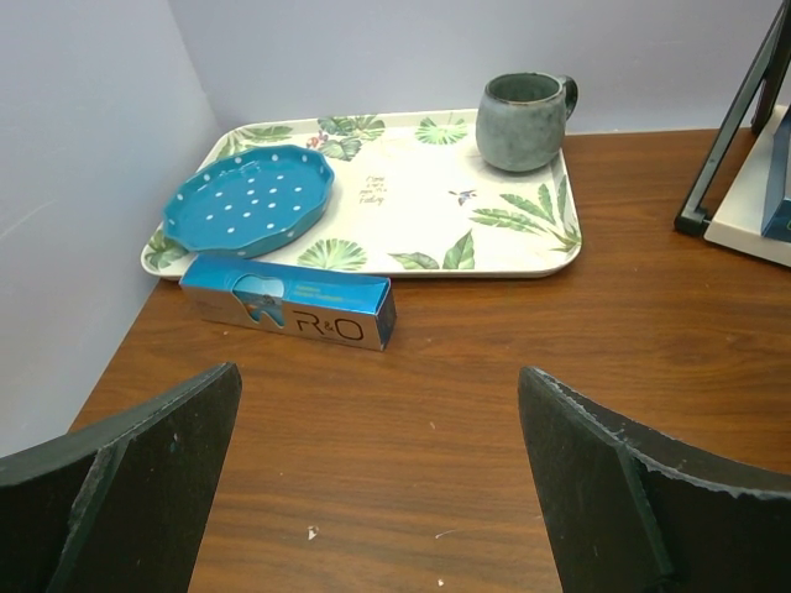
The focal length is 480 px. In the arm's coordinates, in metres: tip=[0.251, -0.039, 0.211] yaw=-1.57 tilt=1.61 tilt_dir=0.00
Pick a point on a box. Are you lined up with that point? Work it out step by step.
Box: at (339, 308)
Going straight down, the gripper lands at: (429, 568)
Gap right in the picture ≈ -0.060 m
Gap up in the picture ≈ 0.175 m
Picture right, in the arm's axes = (cos(yaw), sin(yaw)) = (cos(-1.57), sin(-1.57)) = (0.001, -1.000)
Picture up, in the arm's axes = (-sin(yaw), cos(yaw)) = (1.000, 0.001)
Move = gap right * picture right + gap up * picture up = -0.060 * (0.001, -1.000) + 0.175 * (1.000, 0.001) = (0.175, 0.060) m
Goal = tip + move = (0.251, -0.039) + (0.175, 0.060) = (0.426, 0.021) m
Distance to move = sqrt(0.175^2 + 0.060^2) = 0.185 m
Lined up (within 0.02 m)? 0.185 >= 0.02, so no
